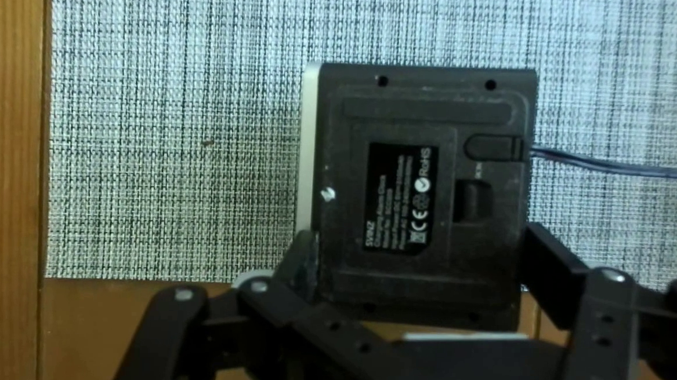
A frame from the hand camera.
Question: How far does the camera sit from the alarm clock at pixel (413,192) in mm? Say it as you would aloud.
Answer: One hundred fifty-one millimetres

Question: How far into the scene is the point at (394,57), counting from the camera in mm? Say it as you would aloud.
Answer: Two hundred nine millimetres

